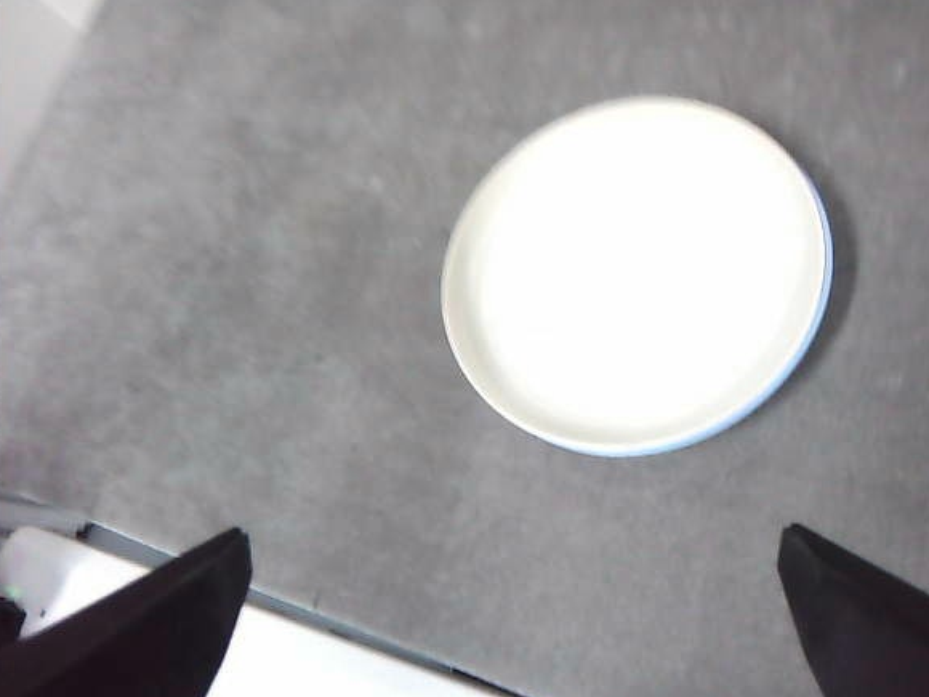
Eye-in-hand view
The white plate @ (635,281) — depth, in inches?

16.0 in

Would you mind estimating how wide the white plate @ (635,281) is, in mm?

201 mm

